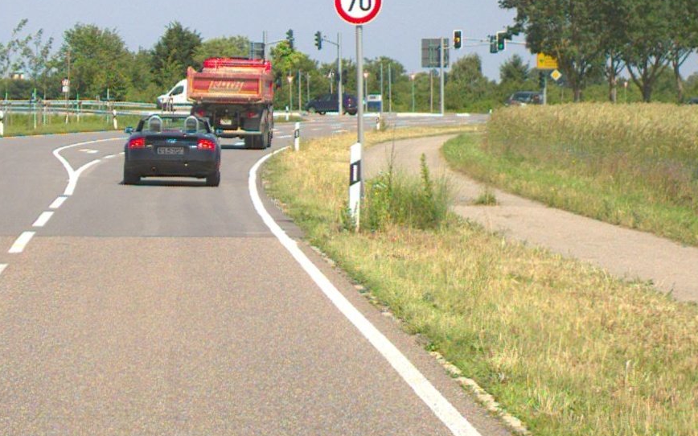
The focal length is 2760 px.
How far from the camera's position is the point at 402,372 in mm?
15426

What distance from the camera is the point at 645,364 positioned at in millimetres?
16654

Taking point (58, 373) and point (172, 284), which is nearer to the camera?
point (58, 373)

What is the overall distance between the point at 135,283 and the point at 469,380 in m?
7.76

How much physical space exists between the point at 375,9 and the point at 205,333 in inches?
639

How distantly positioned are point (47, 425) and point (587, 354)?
4.68 metres

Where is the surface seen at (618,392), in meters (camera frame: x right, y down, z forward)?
(1.40, 0.90, 14.51)

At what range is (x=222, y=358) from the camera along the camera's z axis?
16081mm

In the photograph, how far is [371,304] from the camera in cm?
2042

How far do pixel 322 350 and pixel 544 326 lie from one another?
216cm

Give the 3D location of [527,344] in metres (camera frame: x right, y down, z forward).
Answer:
(1.09, 0.77, 17.01)

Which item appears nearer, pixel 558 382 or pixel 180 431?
pixel 180 431

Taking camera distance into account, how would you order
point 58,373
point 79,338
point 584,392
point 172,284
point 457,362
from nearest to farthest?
point 584,392 < point 58,373 < point 457,362 < point 79,338 < point 172,284

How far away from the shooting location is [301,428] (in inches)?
502

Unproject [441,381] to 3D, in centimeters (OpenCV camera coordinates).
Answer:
(49, 87, 1489)

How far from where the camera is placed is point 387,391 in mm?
14403

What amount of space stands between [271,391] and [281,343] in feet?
9.11

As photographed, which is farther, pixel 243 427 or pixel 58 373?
pixel 58 373

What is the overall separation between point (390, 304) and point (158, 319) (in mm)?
2316

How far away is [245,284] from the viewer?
22.5 m

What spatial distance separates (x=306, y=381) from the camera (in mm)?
14861

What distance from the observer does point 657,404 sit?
14.0 metres

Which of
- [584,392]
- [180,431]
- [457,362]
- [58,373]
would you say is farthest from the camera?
[457,362]
